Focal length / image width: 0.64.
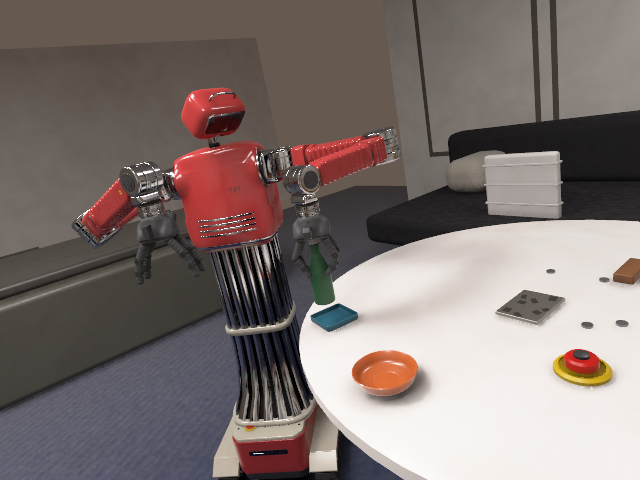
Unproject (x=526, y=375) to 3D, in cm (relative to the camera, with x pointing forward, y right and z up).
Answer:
(76.9, 38.4, -25.2)

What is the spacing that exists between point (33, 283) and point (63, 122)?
3925mm

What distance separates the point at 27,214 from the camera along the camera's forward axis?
544.0cm

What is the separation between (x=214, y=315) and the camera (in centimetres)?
323.0

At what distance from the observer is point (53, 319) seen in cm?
255.2

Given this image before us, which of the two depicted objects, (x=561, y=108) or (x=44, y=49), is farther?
(x=44, y=49)

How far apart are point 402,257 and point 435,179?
3.523m

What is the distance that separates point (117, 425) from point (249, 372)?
1.011m

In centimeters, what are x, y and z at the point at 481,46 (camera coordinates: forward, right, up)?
(388.3, 151.7, 181.8)

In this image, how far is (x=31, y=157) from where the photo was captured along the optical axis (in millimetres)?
5402

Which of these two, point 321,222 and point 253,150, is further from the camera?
point 253,150

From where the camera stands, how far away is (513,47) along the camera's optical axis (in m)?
3.667

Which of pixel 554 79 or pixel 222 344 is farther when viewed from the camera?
pixel 554 79

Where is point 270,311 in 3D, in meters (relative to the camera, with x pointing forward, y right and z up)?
(1.522, -0.182, -0.263)

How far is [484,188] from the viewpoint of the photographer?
3.267m

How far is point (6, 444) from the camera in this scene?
214.2 cm

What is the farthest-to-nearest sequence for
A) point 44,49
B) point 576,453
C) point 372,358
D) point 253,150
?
1. point 44,49
2. point 253,150
3. point 372,358
4. point 576,453

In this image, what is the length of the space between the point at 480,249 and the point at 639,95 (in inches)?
107.02

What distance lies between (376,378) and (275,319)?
2.547 ft

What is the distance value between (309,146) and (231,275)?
1.773 ft

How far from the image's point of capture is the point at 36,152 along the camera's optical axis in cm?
542.8

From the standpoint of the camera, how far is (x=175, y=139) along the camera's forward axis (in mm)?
6494

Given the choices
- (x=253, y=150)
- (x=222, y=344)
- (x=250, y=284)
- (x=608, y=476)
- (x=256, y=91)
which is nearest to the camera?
(x=608, y=476)
